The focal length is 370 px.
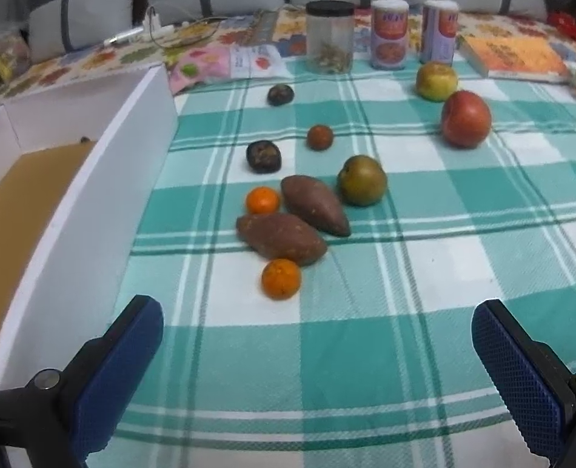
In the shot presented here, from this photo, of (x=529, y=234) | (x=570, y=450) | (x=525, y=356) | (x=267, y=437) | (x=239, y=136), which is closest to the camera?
(x=570, y=450)

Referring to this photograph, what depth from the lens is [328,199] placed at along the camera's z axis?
337 millimetres

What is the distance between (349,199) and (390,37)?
36.4 cm

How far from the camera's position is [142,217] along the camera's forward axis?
1.273ft

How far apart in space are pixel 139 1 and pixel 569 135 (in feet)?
5.126

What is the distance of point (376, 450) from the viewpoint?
210mm

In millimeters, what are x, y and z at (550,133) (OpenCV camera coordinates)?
(375, -136, 427)

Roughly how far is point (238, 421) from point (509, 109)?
0.542 metres

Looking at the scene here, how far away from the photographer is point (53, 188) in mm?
438

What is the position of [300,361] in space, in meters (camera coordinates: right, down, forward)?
(0.008, 0.093, 0.263)

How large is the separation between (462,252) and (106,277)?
316mm

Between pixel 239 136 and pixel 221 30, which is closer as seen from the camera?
pixel 239 136

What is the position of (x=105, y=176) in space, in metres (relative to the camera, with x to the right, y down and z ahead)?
(-0.164, -0.047, 0.305)

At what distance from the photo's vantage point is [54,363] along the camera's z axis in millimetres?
210

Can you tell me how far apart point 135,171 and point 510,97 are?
56.3 centimetres

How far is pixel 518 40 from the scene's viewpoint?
60.1 cm

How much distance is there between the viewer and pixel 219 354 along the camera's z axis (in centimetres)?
27.3

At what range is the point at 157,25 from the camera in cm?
112.4

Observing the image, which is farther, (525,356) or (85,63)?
(85,63)

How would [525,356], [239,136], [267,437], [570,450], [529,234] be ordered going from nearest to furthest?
[570,450] → [525,356] → [267,437] → [529,234] → [239,136]

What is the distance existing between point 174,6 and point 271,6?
0.377 meters

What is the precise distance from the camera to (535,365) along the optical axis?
73mm

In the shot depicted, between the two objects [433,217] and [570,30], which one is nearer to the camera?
[433,217]
